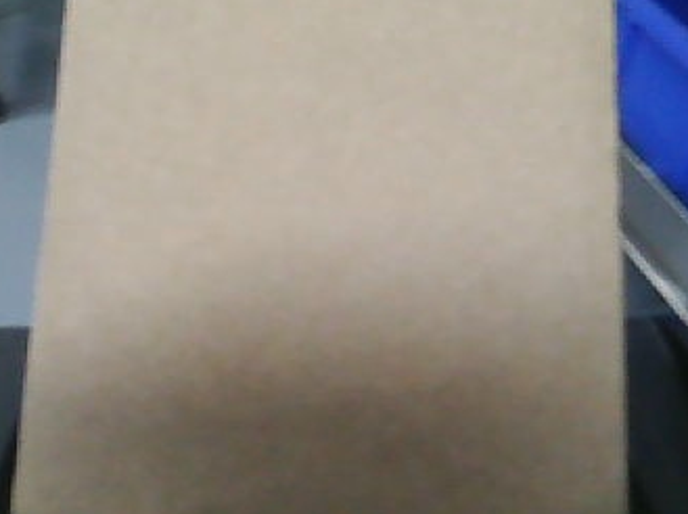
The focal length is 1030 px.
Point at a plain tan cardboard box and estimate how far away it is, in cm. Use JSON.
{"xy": [325, 393], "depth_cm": 8.0}
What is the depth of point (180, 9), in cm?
8.5
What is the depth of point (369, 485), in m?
0.079
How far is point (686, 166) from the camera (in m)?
1.008
